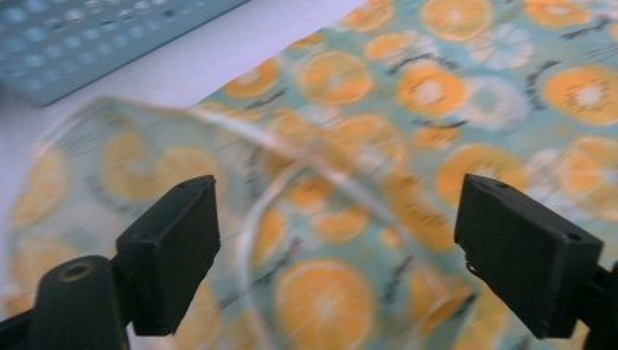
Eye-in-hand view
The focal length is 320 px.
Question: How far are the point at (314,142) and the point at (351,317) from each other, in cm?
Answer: 10.7

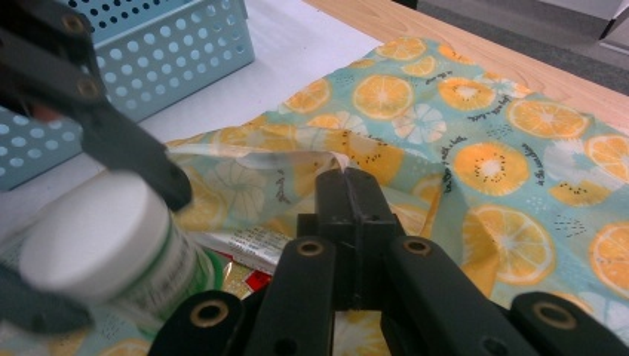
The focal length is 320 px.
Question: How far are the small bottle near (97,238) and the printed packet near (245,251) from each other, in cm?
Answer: 9.0

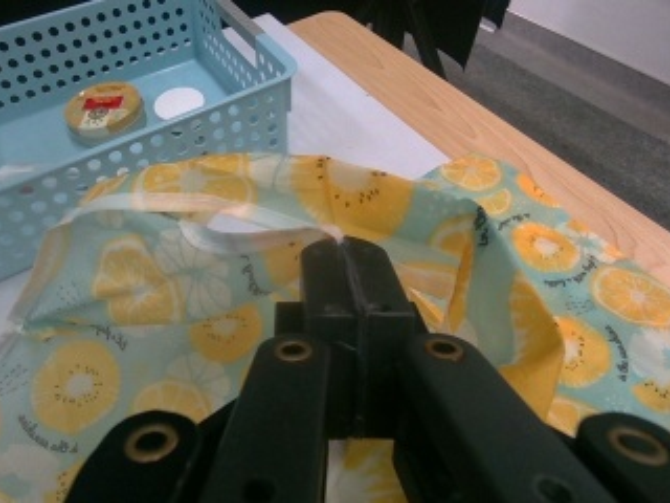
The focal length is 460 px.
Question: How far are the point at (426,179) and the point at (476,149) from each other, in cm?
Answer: 8.9

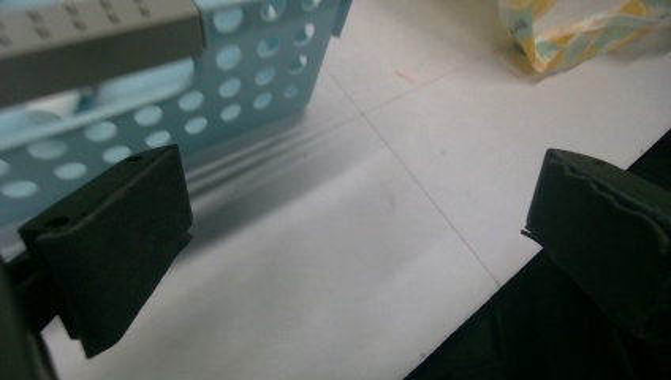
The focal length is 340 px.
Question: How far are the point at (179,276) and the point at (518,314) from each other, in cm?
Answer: 14.4

